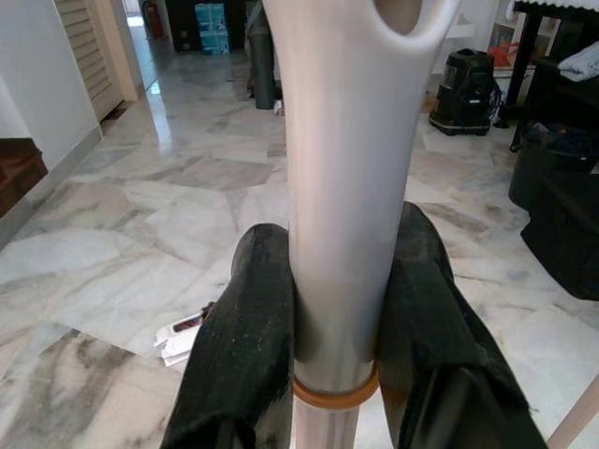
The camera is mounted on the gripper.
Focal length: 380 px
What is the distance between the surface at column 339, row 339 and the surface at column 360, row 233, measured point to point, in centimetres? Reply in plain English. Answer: From the surface at column 339, row 339 to the surface at column 360, row 233 it is 2.6 centimetres.
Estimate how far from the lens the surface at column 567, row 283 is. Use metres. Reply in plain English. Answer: The estimated depth of the surface at column 567, row 283 from the camera is 1.104 metres.
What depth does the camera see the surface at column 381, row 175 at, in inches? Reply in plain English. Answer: The surface at column 381, row 175 lies at roughly 2.4 inches from the camera.
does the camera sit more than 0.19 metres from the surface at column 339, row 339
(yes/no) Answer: No.
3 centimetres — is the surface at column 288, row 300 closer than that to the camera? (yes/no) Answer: No.
